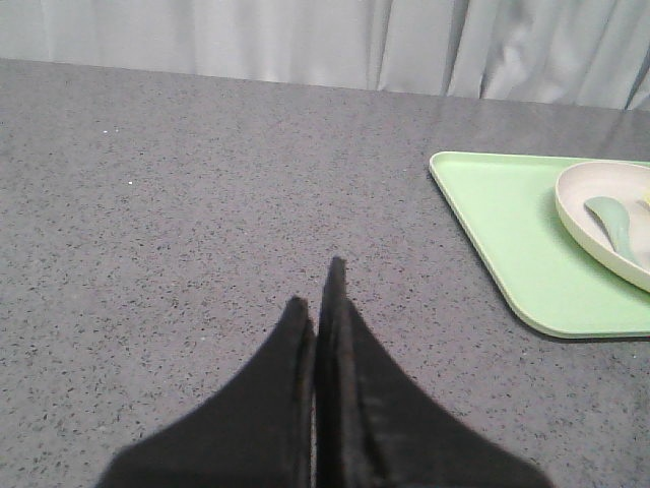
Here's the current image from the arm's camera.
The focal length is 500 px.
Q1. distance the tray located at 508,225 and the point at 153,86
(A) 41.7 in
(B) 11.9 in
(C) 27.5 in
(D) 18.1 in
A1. (D)

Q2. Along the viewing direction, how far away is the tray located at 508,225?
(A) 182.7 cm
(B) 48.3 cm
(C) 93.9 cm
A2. (B)

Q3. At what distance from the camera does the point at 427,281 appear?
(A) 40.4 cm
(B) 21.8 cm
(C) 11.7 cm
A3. (A)

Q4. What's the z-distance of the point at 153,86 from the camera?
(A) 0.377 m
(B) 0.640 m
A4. (B)

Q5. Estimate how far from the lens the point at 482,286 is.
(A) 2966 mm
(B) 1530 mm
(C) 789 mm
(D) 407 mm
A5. (D)

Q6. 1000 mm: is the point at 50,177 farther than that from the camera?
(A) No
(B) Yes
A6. (A)

